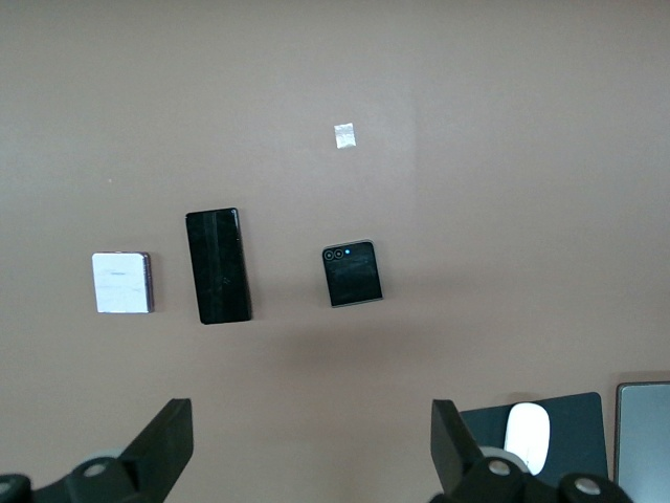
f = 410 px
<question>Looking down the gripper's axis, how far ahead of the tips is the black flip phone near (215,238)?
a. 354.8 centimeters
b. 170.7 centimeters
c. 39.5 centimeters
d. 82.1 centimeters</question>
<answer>c. 39.5 centimeters</answer>
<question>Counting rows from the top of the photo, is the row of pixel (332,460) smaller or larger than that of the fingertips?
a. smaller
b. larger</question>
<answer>b. larger</answer>
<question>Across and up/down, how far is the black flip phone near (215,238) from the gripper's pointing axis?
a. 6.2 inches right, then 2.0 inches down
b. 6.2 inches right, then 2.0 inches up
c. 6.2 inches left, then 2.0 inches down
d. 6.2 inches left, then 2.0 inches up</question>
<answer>d. 6.2 inches left, then 2.0 inches up</answer>
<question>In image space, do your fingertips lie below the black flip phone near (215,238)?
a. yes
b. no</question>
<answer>a. yes</answer>
